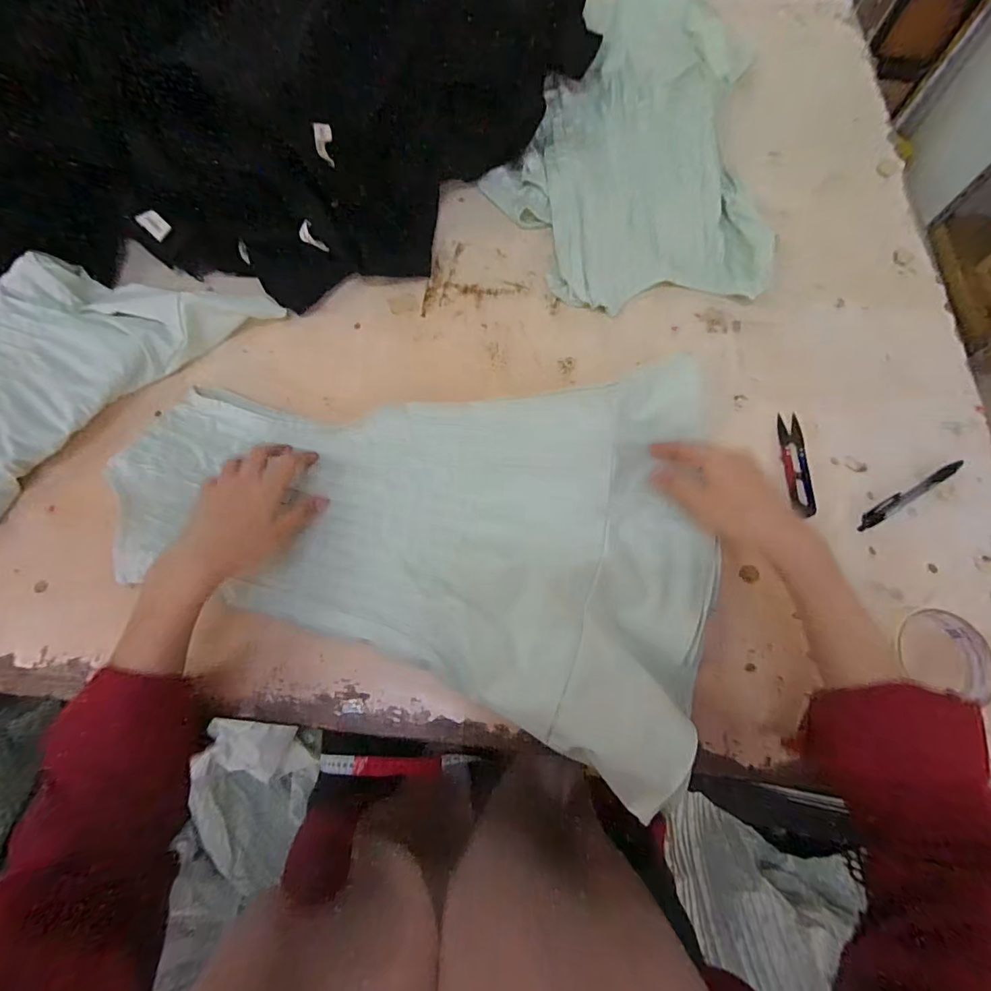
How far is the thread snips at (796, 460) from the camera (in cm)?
46.7
